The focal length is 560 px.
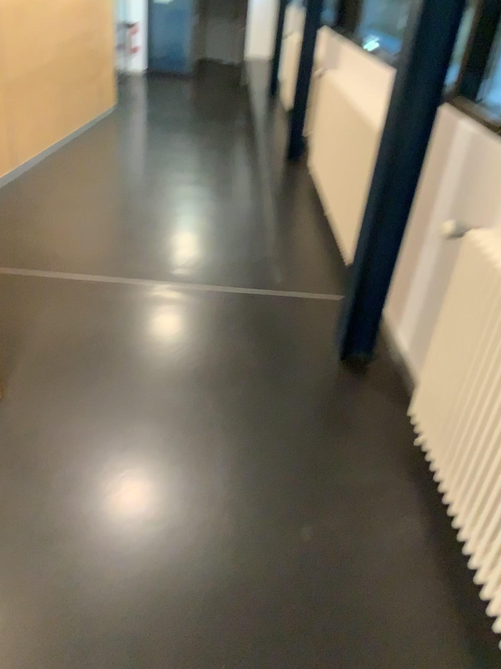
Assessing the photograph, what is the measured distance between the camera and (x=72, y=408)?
2.12 metres

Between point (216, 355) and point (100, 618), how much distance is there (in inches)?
49.5

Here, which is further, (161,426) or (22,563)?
(161,426)

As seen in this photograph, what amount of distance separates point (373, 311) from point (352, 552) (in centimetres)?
113

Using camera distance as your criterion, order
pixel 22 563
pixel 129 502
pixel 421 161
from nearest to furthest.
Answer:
pixel 22 563 < pixel 129 502 < pixel 421 161

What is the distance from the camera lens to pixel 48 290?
2858 millimetres

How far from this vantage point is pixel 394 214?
2241 millimetres

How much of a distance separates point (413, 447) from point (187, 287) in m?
1.50

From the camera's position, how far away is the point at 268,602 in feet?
5.04

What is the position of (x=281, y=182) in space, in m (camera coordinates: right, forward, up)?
(0.27, 4.79, 1.31)

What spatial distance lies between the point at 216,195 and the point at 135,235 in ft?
3.78

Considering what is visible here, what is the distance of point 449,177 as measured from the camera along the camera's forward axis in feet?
6.69

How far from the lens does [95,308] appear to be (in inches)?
108

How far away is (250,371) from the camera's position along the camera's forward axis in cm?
244

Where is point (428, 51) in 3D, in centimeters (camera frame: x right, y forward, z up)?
(62, 194, 99)

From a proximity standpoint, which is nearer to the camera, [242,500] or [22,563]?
[22,563]

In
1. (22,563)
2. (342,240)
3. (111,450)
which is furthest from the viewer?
(342,240)

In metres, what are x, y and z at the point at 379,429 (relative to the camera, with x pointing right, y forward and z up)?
(0.50, 2.19, -0.37)

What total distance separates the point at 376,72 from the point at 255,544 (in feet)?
8.80

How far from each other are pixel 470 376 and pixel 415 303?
0.77 m

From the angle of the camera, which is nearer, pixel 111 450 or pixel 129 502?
pixel 129 502

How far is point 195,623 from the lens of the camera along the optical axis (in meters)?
1.47

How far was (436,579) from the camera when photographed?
1652mm
